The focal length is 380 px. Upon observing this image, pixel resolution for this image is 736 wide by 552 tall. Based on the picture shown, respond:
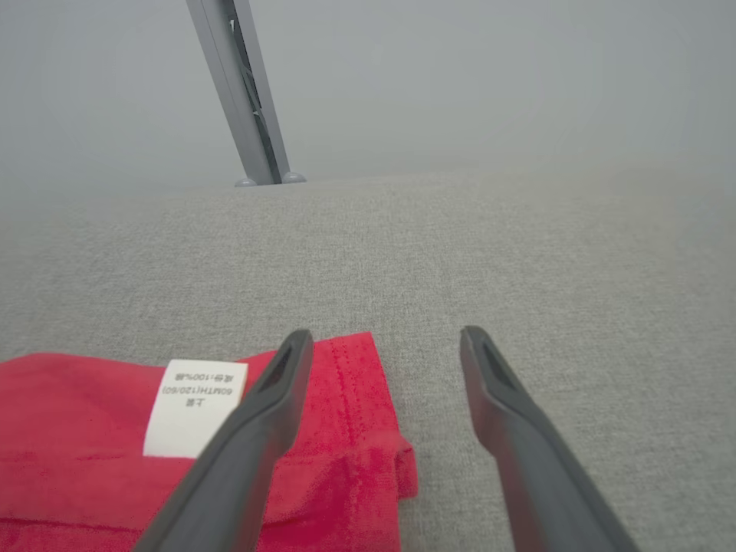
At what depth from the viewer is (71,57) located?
1.663ft

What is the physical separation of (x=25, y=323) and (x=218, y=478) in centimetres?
20.5

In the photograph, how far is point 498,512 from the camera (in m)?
0.113

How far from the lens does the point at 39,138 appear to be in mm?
573

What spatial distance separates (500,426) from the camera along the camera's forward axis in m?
0.073

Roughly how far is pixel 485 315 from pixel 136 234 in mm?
234

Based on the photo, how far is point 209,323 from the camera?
0.601 ft

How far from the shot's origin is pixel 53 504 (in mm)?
105

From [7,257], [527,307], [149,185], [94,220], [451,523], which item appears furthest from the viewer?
[149,185]

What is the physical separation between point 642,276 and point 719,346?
0.163 feet

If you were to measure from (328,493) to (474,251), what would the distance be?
6.20 inches

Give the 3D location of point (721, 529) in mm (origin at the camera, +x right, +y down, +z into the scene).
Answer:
(110, 79, 103)

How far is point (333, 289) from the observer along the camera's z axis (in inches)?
7.74

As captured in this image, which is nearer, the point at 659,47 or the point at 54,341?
the point at 54,341

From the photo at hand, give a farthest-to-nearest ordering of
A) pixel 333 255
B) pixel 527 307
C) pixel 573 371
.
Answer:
pixel 333 255 > pixel 527 307 > pixel 573 371

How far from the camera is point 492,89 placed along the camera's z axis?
1.696ft

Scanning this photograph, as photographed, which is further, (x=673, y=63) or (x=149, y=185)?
(x=149, y=185)

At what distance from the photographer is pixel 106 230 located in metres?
0.273

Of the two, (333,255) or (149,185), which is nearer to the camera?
(333,255)

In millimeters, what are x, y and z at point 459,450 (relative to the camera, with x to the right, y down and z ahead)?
(32, 62, 128)

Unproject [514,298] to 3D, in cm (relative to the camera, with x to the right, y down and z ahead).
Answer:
(7.2, 1.1, 18.4)

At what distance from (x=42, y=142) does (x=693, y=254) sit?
0.783m

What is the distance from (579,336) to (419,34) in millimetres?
455
